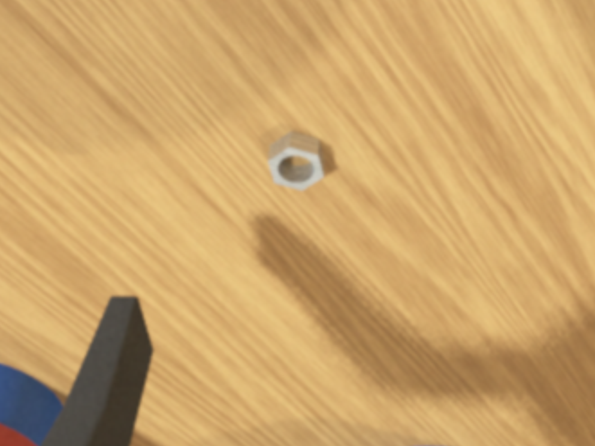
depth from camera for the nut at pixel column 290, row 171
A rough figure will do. Judging by eye, the nut at pixel column 290, row 171 is 17 centimetres from the camera.
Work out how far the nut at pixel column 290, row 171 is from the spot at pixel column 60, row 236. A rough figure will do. As the crow flies, the nut at pixel column 290, row 171 to the spot at pixel column 60, row 236 is 5 centimetres.
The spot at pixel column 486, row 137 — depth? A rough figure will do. The spot at pixel column 486, row 137 has a depth from the camera of 16 centimetres.
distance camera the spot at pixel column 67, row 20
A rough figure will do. The spot at pixel column 67, row 20 has a depth from the camera of 15 centimetres.
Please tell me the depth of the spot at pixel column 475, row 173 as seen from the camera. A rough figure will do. The depth of the spot at pixel column 475, row 173 is 17 centimetres.
